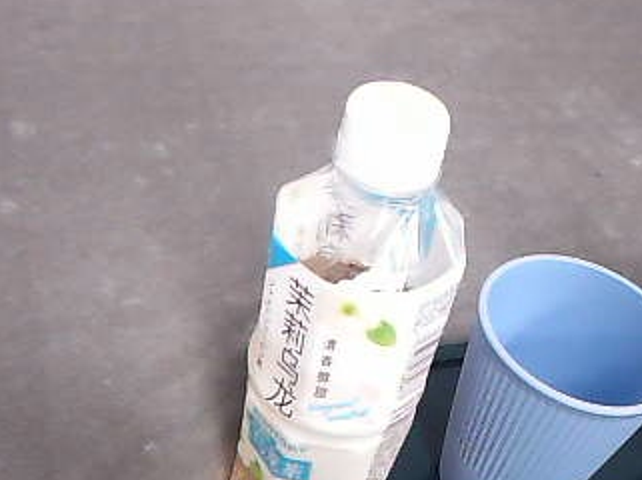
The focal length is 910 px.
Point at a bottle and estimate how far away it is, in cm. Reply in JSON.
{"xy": [365, 267], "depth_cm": 26.1}
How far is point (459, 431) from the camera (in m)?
0.381
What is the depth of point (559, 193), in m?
0.592
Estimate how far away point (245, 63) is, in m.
0.617
